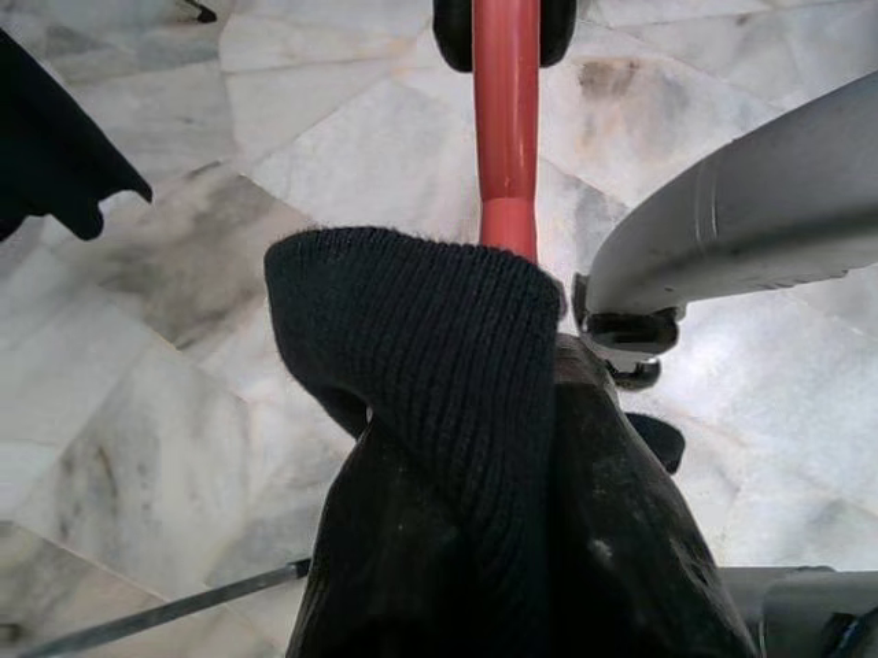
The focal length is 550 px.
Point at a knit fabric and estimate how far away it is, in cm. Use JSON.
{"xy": [431, 335], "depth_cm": 5.9}
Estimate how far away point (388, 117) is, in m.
1.023
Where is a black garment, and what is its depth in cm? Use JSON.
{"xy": [471, 540], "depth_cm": 5.5}
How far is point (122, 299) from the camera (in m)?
0.954
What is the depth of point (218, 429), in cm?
87.8
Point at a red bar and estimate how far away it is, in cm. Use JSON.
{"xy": [504, 23], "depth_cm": 9.3}
